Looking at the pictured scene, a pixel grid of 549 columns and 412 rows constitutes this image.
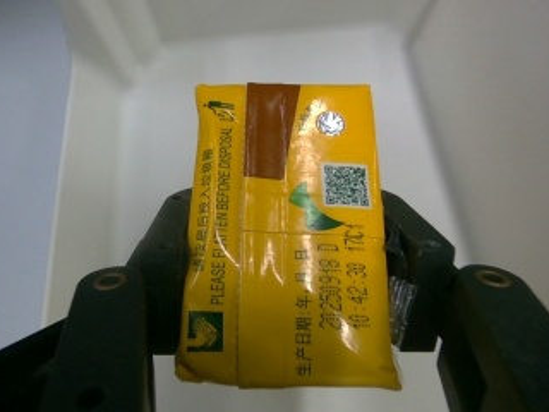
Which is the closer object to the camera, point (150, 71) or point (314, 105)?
point (314, 105)

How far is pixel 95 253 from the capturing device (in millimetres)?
171

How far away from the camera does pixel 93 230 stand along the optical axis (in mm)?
173

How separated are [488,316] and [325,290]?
1.12 inches

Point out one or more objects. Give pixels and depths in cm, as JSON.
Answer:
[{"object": "carton", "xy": [289, 236], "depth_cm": 8.0}]

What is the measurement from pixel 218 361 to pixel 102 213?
13.4 centimetres

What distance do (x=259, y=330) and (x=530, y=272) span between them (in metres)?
0.130

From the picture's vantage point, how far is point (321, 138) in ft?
0.287

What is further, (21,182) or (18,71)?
(18,71)

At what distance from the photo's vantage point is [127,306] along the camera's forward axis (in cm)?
6.2

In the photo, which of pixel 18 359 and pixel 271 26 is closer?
pixel 18 359

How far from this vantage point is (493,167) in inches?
6.63

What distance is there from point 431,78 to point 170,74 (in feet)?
0.488

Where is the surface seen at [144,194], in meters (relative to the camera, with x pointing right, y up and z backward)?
(-0.068, 0.006, -0.193)

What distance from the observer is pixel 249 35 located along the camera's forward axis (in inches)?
8.81

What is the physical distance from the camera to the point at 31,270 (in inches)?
7.08

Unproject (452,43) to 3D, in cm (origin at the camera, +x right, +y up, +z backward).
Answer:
(8.9, 8.2, -19.1)

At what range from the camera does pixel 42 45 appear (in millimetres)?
232
